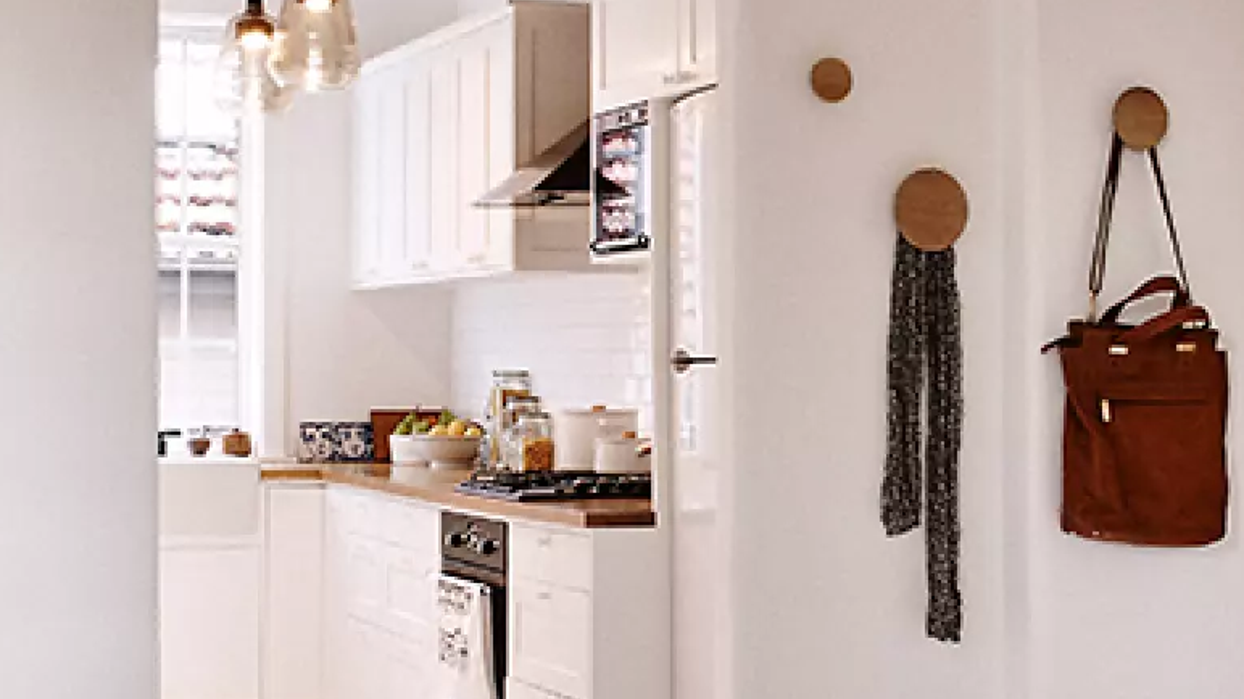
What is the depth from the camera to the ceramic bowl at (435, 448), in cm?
808.6
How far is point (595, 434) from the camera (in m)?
7.523
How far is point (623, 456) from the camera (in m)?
6.980
